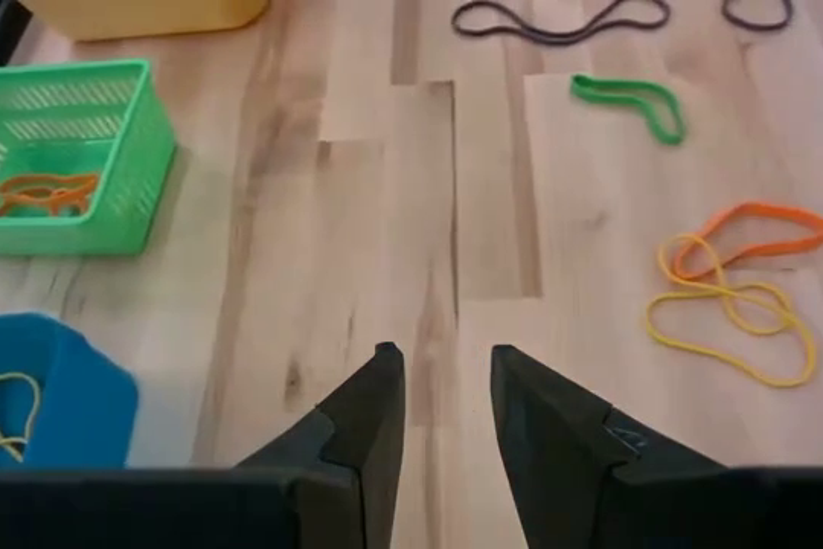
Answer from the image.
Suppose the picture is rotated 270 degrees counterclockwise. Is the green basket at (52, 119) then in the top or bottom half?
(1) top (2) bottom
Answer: (1)
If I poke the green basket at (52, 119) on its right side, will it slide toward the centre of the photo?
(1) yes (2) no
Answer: (2)
